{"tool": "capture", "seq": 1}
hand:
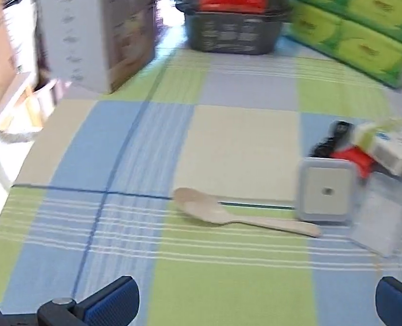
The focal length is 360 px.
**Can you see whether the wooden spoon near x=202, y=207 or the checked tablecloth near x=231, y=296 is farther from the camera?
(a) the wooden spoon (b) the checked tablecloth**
a

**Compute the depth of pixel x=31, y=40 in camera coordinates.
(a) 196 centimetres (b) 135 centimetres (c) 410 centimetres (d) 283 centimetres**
b

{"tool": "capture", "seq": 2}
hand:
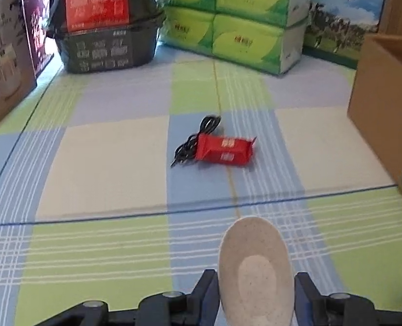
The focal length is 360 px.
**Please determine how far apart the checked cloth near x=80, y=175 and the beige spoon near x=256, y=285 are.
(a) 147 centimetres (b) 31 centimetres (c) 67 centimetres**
b

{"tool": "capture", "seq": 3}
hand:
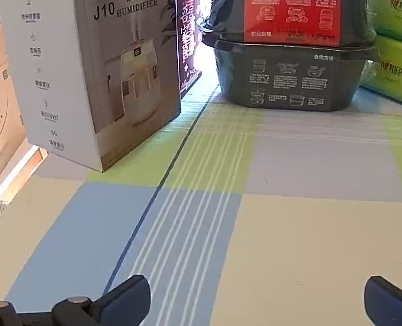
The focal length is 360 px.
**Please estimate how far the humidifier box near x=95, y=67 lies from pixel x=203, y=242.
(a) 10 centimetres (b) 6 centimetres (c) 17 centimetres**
c

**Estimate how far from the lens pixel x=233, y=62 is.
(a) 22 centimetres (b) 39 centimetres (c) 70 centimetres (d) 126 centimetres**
b

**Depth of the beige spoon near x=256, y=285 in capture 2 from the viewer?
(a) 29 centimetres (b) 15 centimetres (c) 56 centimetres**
b

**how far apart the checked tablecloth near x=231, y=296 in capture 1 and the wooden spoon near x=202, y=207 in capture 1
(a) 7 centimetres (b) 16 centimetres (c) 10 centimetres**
c

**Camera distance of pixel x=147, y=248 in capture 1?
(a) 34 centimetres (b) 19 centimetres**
a

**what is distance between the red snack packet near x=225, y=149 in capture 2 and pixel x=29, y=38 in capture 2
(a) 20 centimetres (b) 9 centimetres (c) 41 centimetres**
c

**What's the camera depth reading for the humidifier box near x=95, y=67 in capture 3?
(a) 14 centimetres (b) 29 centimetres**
b

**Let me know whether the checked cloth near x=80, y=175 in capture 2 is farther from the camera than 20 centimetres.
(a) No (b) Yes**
b

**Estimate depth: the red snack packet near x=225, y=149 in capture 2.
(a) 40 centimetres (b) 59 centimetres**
a

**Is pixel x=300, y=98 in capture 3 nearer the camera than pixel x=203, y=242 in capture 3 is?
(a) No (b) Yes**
a

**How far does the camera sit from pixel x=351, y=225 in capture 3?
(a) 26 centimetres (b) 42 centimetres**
a

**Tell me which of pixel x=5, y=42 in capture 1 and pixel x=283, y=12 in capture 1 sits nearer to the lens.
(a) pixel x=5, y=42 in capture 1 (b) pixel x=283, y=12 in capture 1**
b

